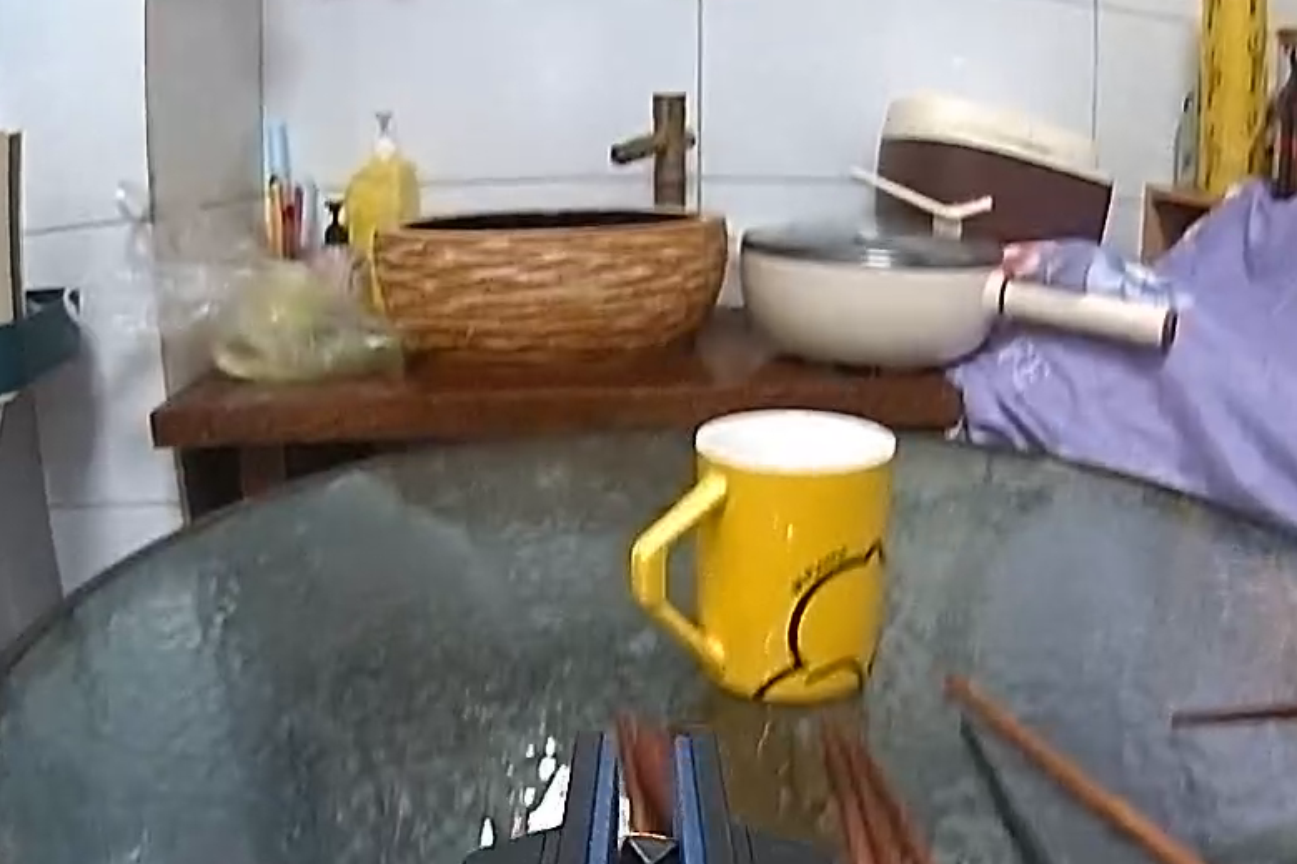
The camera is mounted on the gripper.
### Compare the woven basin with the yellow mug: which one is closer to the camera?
The yellow mug

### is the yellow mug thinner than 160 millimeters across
Yes

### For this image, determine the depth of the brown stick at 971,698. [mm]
About 424 millimeters

